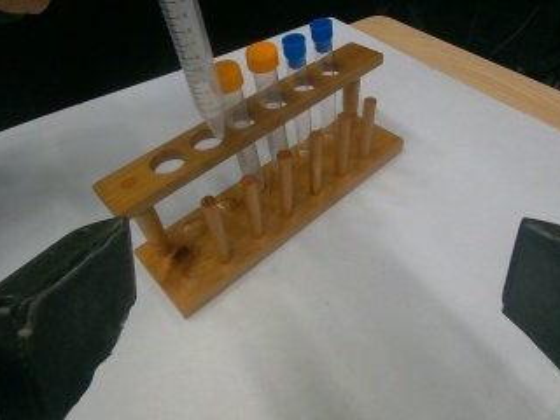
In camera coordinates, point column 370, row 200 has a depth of 0.316 m.
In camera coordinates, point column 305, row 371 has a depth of 0.227 m.
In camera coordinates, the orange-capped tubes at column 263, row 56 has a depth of 0.237 m.
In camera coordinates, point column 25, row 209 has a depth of 0.342 m.
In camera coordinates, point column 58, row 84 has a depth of 0.942 m.
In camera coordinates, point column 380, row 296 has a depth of 0.256 m.
